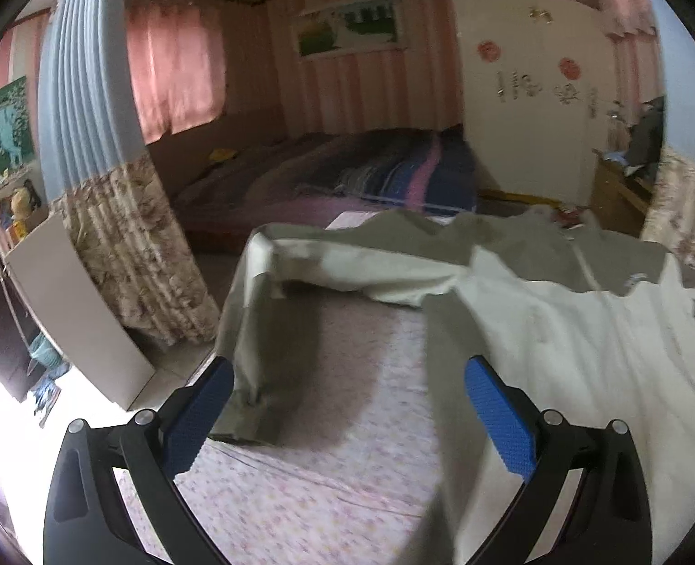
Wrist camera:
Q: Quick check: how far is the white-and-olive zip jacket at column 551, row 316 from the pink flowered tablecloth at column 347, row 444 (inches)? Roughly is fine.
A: approx. 10 in
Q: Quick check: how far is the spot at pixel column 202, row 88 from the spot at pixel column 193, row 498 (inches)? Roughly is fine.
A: approx. 120 in
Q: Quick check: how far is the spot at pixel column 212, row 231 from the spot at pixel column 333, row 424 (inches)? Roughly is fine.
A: approx. 79 in
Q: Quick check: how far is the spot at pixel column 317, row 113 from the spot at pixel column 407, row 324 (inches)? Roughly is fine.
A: approx. 135 in
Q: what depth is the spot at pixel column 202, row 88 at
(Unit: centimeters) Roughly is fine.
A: approx. 199 cm
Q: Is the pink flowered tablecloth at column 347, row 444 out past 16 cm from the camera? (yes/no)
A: yes
